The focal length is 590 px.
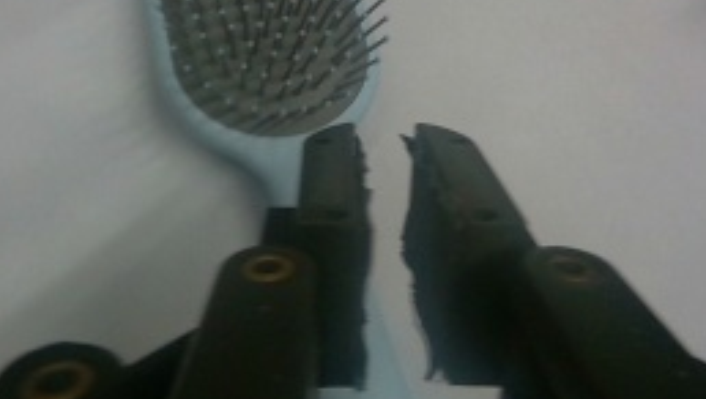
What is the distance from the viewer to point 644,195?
0.714ft

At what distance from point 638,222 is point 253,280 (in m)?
0.182

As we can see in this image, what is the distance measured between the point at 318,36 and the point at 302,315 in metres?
0.132

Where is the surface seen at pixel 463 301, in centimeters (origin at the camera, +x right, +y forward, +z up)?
(1.5, 8.1, -1.4)

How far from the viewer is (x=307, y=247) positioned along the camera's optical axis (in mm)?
80

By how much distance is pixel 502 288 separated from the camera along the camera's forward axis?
7.9cm

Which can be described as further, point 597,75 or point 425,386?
point 597,75

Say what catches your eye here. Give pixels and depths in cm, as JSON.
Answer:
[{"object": "brush", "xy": [261, 4], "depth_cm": 17.7}]

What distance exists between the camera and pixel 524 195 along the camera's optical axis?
20.7cm

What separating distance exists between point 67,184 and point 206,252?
47 millimetres

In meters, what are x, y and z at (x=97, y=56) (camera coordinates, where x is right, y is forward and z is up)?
(-0.084, 0.188, 0.047)

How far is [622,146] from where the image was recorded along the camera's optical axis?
8.71 inches

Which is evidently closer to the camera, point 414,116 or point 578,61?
point 414,116

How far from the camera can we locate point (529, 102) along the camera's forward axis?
21.8cm

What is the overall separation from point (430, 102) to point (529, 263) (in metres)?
0.141

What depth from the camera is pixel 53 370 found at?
0.203 feet

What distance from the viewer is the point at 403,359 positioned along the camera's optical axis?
18.4 centimetres

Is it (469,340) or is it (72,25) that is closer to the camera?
(469,340)
